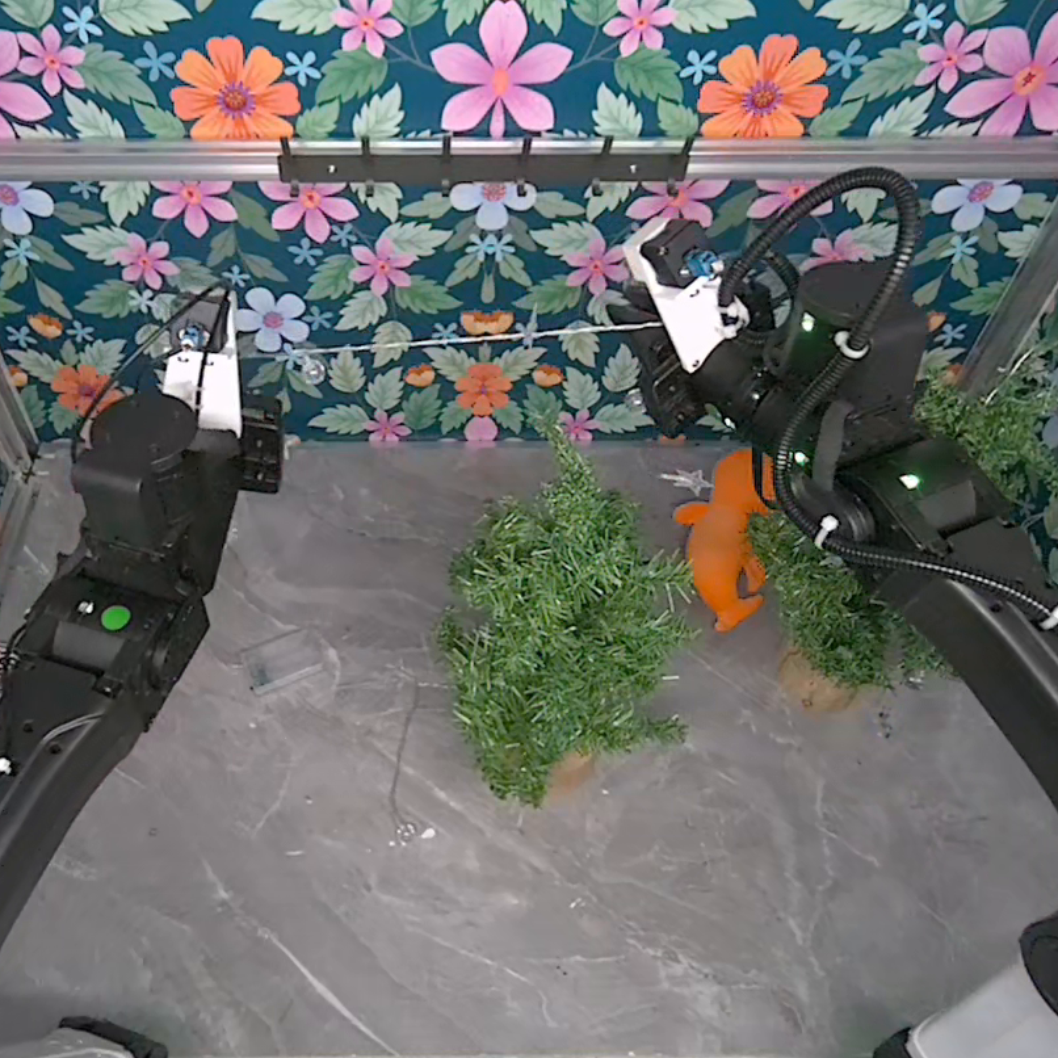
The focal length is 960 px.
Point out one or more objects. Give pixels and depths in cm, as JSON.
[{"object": "black coat hook rail", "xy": [290, 172], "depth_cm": 93.6}]
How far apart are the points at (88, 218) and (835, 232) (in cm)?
80.0
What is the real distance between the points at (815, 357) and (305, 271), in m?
0.671
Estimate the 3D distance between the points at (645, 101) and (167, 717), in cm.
77.4
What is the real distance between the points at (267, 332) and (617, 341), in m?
0.416
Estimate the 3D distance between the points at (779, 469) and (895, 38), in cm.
56.4
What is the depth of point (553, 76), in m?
0.897
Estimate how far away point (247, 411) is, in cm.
62.4
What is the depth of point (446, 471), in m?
1.234
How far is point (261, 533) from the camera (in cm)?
114.2
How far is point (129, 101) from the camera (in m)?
0.915
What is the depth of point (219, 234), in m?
1.031
